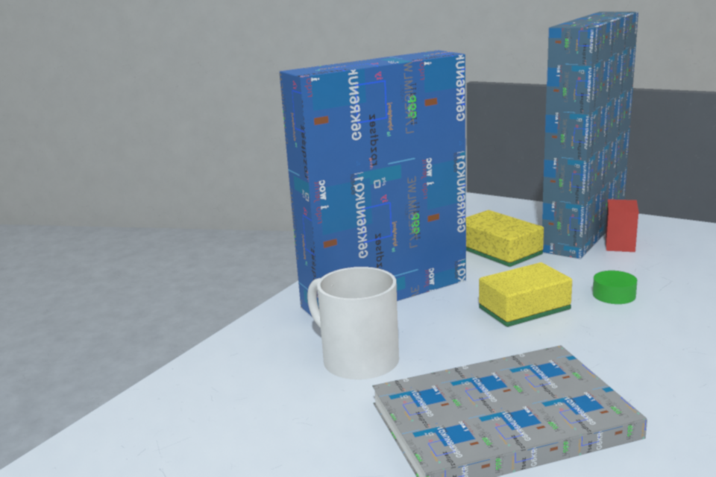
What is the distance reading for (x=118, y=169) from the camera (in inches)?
145.45

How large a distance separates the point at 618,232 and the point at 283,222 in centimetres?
268.1

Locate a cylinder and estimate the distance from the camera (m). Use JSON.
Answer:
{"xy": [614, 287], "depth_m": 0.881}

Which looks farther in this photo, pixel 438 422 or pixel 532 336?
pixel 532 336

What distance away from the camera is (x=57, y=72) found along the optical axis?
3575mm

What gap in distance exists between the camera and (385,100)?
83.7 cm

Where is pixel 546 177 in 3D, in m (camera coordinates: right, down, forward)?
(0.250, -0.081, 1.006)

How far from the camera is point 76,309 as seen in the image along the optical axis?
9.604 feet

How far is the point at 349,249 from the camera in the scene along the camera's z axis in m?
0.871

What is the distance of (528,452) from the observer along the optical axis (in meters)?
0.616

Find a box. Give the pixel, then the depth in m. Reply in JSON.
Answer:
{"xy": [586, 127], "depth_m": 0.953}

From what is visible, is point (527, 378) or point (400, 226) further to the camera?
point (400, 226)

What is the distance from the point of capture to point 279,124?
3436mm

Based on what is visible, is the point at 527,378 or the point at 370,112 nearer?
the point at 527,378

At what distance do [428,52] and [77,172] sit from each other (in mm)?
3210

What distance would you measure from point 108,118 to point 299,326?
3.021 meters

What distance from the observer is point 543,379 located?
0.708 meters

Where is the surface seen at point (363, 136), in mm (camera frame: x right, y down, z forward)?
(6, -113, 836)

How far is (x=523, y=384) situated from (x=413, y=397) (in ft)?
0.340
